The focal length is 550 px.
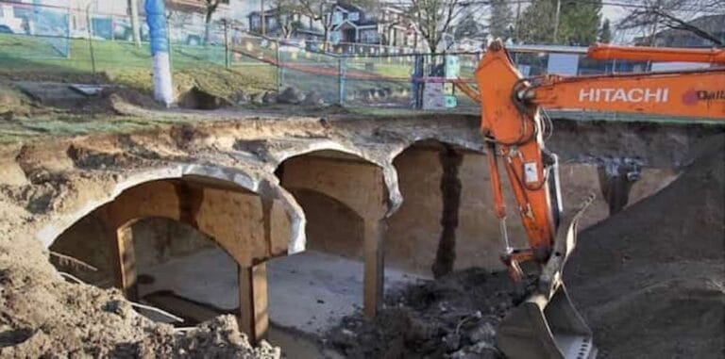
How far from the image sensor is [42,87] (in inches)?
485

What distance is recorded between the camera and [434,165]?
13.4 m

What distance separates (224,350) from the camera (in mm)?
3764

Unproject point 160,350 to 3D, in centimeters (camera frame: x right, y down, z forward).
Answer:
(-135, 114, 367)

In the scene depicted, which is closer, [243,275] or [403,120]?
[243,275]

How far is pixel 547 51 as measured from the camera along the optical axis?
13.9 meters

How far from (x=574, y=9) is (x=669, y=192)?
76.8ft

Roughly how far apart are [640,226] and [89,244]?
37.7 ft

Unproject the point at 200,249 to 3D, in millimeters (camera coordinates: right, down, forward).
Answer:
(-4504, 1943, 15273)

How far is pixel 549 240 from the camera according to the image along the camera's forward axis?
7.13 meters

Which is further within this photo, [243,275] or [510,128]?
[243,275]

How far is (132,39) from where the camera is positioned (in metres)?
21.5

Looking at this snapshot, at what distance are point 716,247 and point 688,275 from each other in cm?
180

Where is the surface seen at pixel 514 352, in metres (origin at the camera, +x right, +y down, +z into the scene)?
(1.80, 2.06, 6.52)

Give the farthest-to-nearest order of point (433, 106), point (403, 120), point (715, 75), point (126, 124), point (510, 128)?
point (433, 106), point (403, 120), point (126, 124), point (510, 128), point (715, 75)

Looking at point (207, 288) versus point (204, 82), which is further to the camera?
point (204, 82)

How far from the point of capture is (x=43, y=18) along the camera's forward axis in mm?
17297

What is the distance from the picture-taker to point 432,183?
1348 cm

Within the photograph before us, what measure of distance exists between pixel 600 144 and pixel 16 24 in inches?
708

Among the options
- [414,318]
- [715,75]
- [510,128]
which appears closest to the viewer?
[715,75]

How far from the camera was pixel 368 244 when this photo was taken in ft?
36.7

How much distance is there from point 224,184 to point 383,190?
11.2ft

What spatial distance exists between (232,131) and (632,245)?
771cm
